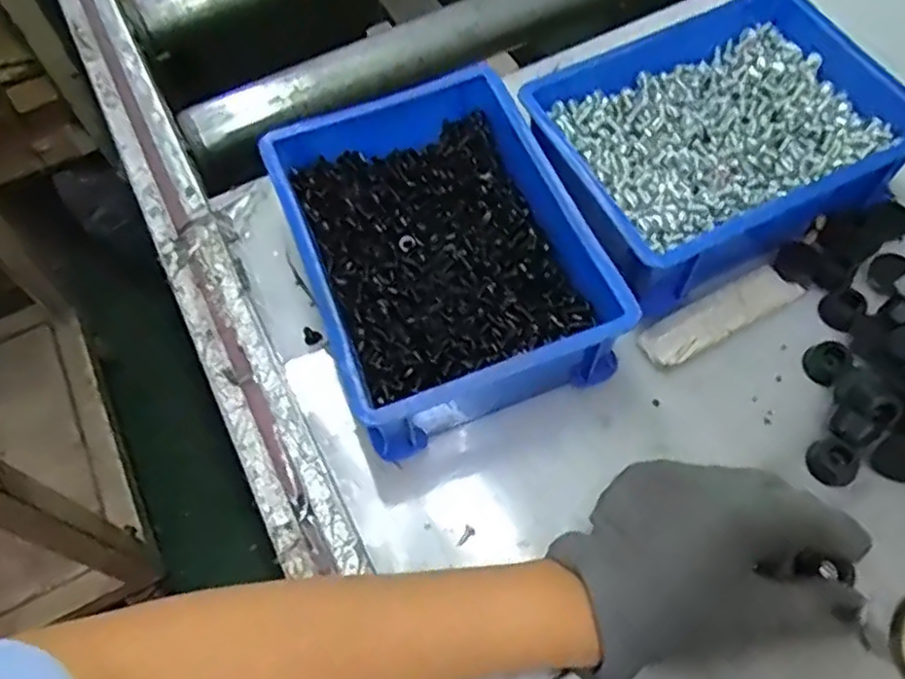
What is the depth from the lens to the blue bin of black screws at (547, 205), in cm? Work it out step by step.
Edge pixels: (392, 94), (515, 404)
Real size parallel to the image plane ≈ 19.0 cm
Size in the image = √((515 − 392)² + (404 − 94)²) = 334 px
Focal length ≈ 730 px
Depth = focal length × real size ÷ size in the image = 730 × 19.0 ÷ 334 = 41.5 cm
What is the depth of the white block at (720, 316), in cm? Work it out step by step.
Edge pixels: (646, 356), (785, 280)
Real size parallel to the image plane ≈ 9.1 cm
Size in the image = √((785 − 646)² + (356 − 280)²) = 158 px
Depth = focal length × real size ÷ size in the image = 730 × 9.1 ÷ 158 = 42.0 cm
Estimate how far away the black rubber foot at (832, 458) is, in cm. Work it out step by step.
Edge pixels: (805, 460), (860, 460)
Real size parallel to the image plane ≈ 2.8 cm
Size in the image = 860 − 805 = 55 px
Depth = focal length × real size ÷ size in the image = 730 × 2.8 ÷ 55 = 37.2 cm
